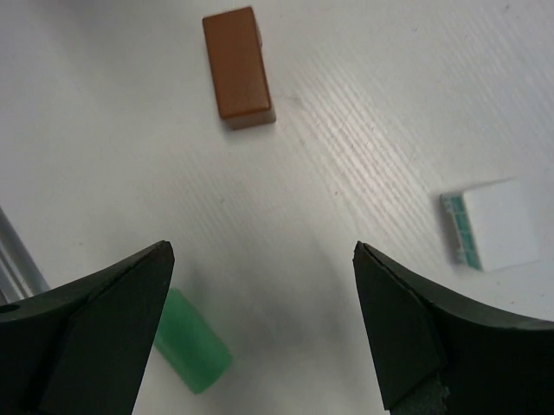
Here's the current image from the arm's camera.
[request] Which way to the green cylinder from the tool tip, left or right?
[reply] left
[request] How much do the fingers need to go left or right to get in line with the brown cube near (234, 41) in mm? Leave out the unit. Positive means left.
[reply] 18
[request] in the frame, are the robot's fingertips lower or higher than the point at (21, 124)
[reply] lower
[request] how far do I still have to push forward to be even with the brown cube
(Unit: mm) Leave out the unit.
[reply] 107
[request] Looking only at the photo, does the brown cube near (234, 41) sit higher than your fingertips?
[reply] yes
